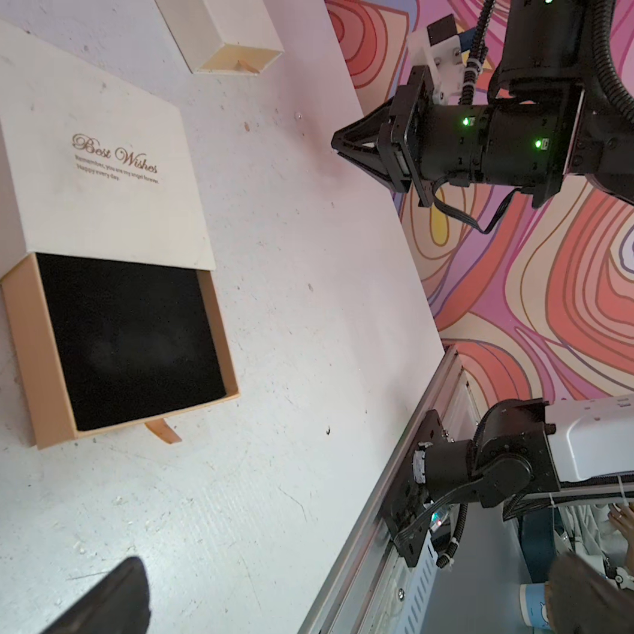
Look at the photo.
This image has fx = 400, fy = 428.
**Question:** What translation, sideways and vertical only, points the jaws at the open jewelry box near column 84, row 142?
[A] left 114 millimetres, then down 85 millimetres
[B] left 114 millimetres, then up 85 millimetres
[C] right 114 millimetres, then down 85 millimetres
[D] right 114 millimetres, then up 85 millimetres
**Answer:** B

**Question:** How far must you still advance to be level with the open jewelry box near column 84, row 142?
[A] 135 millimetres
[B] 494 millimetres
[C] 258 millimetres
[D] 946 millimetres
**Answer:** A

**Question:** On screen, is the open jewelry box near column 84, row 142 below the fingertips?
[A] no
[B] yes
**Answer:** A

